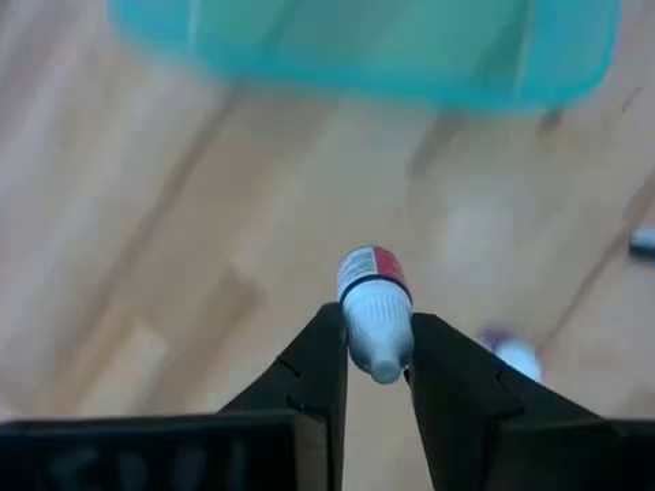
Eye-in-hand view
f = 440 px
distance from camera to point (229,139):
23.2 cm
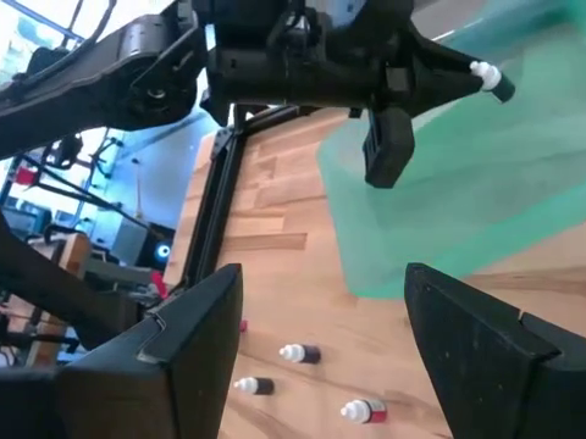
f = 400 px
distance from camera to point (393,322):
37.8 cm
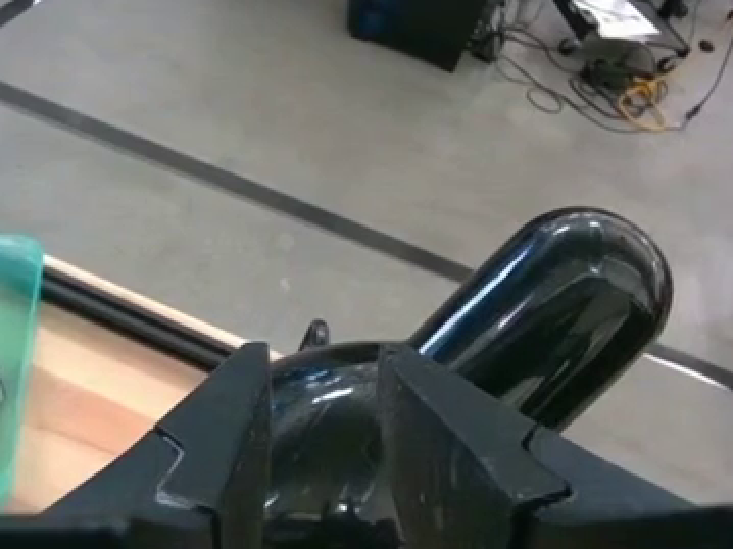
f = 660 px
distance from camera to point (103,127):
189.4 cm
